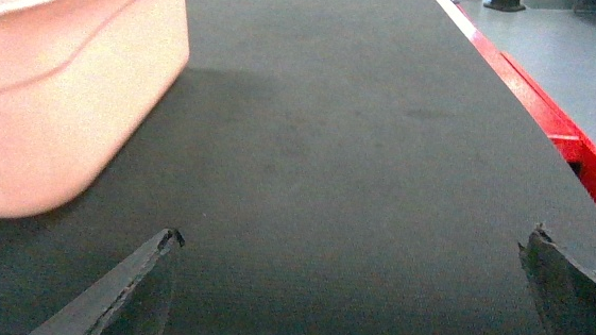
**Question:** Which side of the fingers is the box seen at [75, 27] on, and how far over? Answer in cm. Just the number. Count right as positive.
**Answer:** -14.7

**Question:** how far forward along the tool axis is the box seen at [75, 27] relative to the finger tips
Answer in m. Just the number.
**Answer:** 0.165

